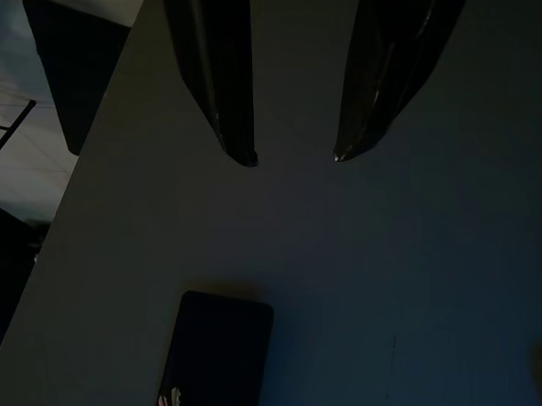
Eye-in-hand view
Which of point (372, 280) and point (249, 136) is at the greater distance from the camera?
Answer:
Point (372, 280)
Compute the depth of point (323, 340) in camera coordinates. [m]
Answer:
0.236 m
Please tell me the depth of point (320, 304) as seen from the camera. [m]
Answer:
0.247 m
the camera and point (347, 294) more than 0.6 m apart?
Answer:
No
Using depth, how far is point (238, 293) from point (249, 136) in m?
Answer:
0.180 m
